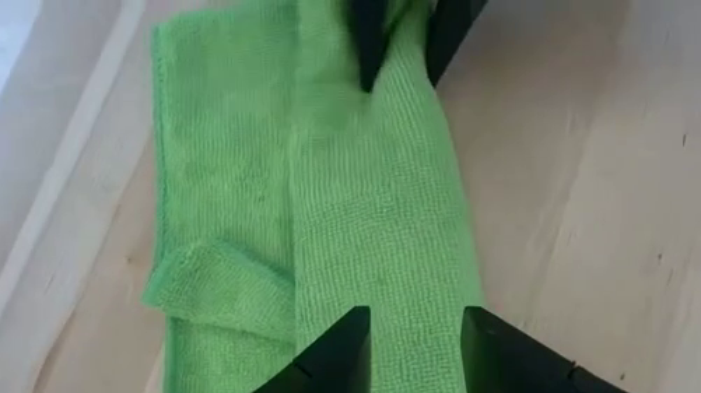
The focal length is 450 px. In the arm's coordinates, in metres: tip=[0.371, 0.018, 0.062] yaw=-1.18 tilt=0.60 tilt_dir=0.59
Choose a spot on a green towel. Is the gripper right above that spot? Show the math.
Green towel: at (315, 216)
Spot straight below the gripper: (424, 346)
Error right in the picture ≈ -0.043 m
Error up in the picture ≈ 0.052 m
Picture right, in the arm's axes = (cos(yaw), sin(yaw)) = (cos(-1.18), sin(-1.18)) = (0.381, -0.925)
Picture up, in the arm's axes = (-sin(yaw), cos(yaw)) = (0.925, 0.381)
Move = error right · picture right + error up · picture up = -0.043 · (0.381, -0.925) + 0.052 · (0.925, 0.381) = (0.032, 0.060) m
Goal = tip + move = (0.371, 0.018) + (0.032, 0.060) = (0.403, 0.078) m
Distance to move = √(0.032² + 0.060²) = 0.068 m
Lined up (within 0.02 m)? 0.068 ≥ 0.02, so no
